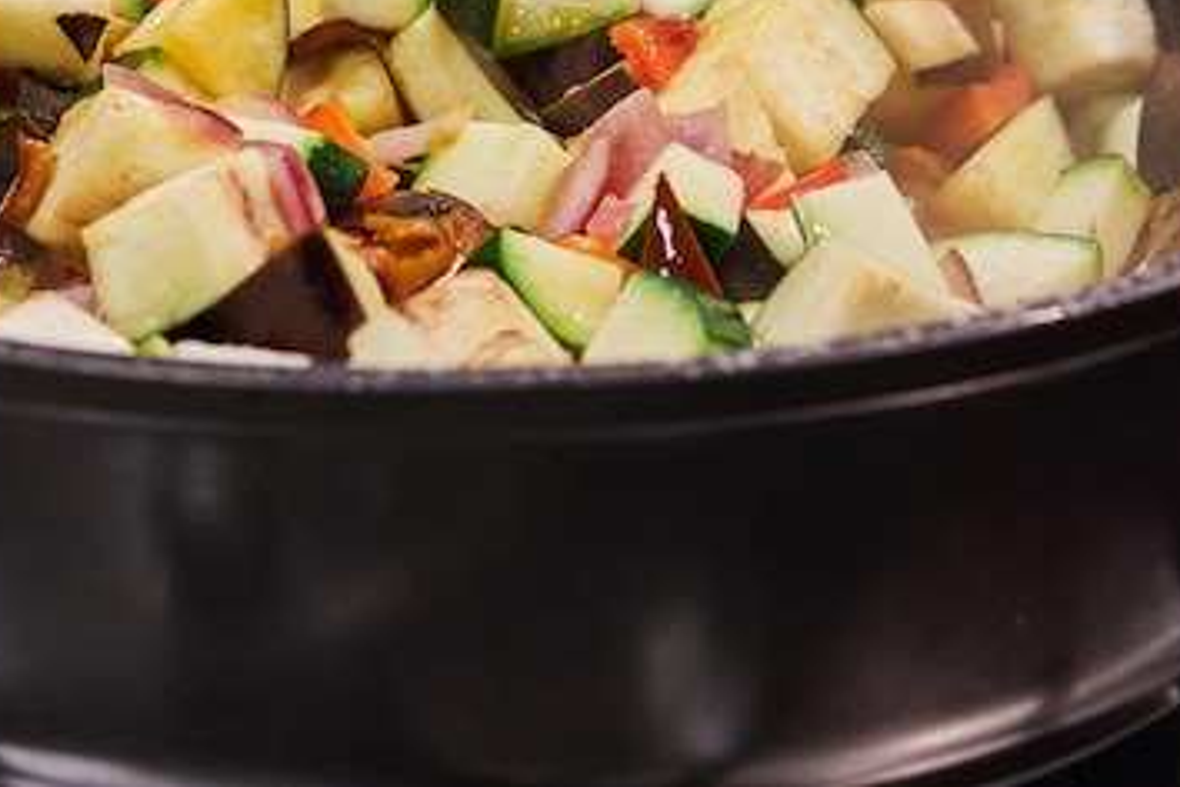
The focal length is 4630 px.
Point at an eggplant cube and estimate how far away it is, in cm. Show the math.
Pixel: (198, 235)
Endpoints: (101, 295), (308, 171)
Span in the image = sqrt((308 - 101)^2 + (295 - 171)^2) = 241 px
Real span ≈ 3.0 cm
Depth = focal length * real span / span in the image = 4630 * 3.0 / 241 = 57.6 cm
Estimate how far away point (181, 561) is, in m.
0.519
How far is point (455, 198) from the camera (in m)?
0.635
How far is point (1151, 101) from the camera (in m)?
0.693
